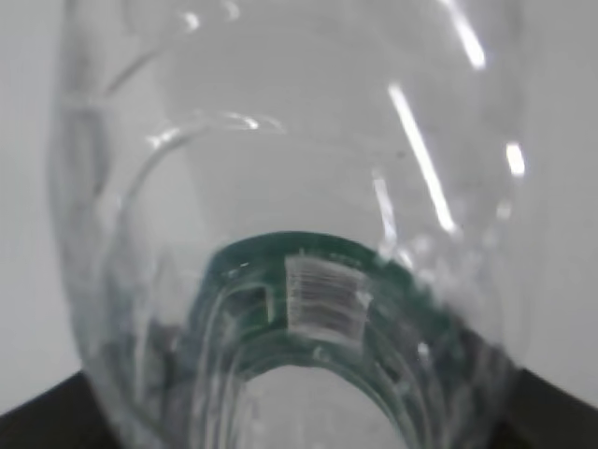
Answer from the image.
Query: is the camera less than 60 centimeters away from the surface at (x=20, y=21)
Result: Yes.
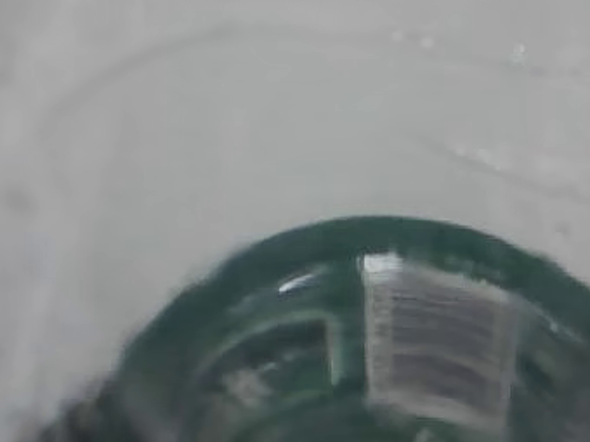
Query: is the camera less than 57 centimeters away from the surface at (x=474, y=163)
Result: Yes.
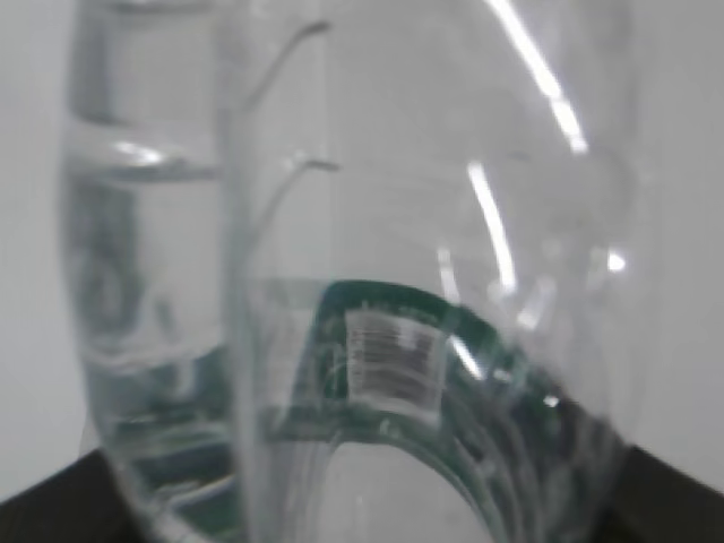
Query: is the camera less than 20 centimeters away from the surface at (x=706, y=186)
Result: No.
